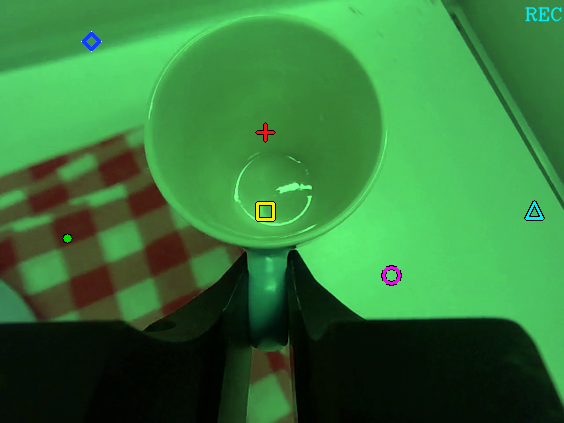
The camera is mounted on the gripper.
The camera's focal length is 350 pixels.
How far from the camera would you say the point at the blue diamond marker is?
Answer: 35.9cm
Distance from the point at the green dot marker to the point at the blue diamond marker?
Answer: 21.1cm
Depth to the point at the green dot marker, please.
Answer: 29.5cm
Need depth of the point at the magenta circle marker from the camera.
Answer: 31.5cm
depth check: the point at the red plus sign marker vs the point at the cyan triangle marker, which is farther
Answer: the point at the cyan triangle marker
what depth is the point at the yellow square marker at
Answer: 17.7cm
